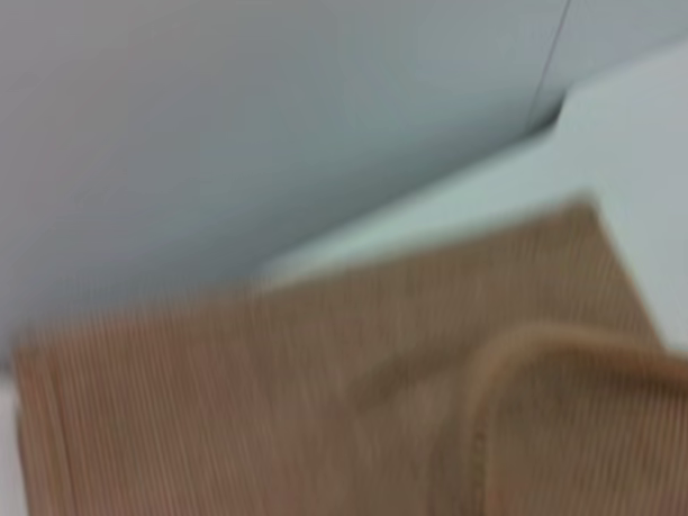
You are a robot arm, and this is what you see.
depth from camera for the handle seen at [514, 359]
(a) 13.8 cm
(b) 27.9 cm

b

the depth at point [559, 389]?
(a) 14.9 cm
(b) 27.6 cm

b

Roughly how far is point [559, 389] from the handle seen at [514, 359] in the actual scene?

2.1 cm

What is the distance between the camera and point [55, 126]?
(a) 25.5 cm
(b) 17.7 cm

a

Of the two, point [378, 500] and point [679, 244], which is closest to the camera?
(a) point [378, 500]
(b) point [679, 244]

a

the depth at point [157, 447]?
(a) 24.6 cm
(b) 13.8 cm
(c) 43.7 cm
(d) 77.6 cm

a

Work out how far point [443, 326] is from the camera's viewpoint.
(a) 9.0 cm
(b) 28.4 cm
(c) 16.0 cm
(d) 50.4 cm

b

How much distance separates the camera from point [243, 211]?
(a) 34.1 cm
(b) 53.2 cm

a

